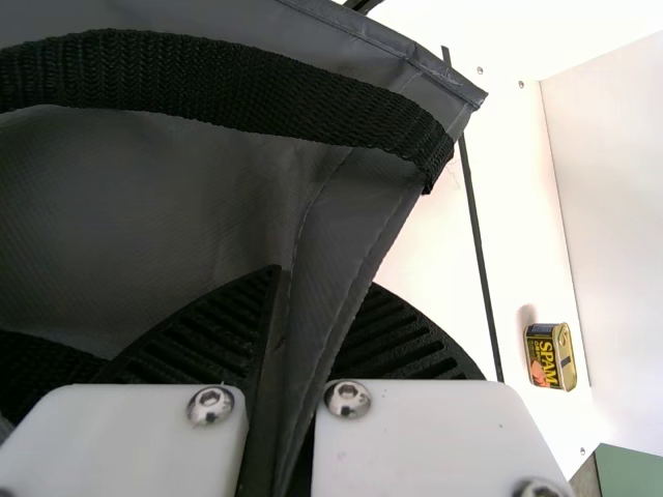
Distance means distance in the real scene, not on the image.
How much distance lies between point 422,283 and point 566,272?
400 millimetres

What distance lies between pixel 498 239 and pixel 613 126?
0.30 m

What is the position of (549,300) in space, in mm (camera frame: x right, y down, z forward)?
(370, 99, 682)

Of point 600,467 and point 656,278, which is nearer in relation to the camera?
point 656,278

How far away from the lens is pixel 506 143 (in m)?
0.65

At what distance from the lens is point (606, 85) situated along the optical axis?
68.2 centimetres

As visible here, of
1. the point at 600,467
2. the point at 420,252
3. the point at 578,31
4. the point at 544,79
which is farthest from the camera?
the point at 600,467

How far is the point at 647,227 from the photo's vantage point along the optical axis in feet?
2.13

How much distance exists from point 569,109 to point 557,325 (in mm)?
401

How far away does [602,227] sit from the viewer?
70.0 centimetres

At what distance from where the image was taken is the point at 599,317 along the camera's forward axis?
721mm

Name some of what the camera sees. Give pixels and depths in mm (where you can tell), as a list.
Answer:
- tin [551,358]: 588 mm
- bag [176,223]

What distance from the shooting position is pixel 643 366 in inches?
26.65

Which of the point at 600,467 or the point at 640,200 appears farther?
the point at 600,467

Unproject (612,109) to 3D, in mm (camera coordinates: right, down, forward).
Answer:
(476, -225, 677)

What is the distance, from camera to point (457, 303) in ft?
1.73

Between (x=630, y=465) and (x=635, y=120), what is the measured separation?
1752 mm

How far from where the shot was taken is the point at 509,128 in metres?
0.66
